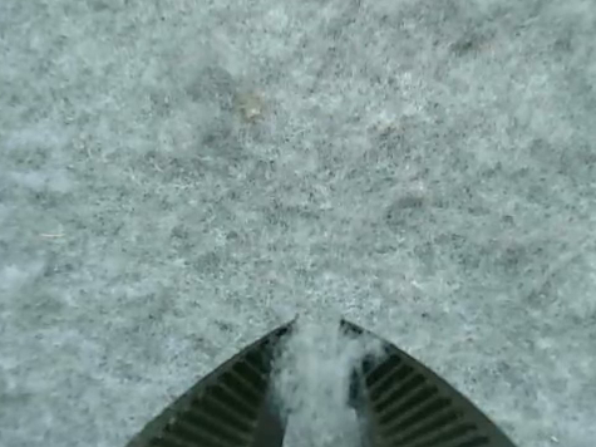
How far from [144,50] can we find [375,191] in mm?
69

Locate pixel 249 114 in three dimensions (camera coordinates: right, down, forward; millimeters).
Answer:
(-12, -27, 144)

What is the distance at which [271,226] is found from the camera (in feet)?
0.456

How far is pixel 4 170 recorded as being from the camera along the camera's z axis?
14.9 cm

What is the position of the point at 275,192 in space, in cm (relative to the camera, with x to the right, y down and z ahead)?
(-0.6, -0.8, 14.0)

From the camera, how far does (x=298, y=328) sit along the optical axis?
13.4cm

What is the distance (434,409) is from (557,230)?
0.061 metres

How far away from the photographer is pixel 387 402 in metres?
0.101

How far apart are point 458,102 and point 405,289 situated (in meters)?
0.048

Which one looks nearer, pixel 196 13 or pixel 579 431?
pixel 579 431

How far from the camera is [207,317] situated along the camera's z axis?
138mm

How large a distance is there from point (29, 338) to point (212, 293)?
0.152 ft

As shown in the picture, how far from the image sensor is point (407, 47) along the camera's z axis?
0.142 metres

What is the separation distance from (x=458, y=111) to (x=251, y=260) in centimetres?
6.2

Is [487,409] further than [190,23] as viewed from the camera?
No

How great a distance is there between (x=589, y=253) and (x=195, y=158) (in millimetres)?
98

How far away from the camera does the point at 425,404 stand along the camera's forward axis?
0.096m

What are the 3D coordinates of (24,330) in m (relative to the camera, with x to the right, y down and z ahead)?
(-0.067, 0.026, 0.143)

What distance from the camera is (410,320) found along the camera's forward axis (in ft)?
0.433

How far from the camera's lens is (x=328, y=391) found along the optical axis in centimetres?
12.3
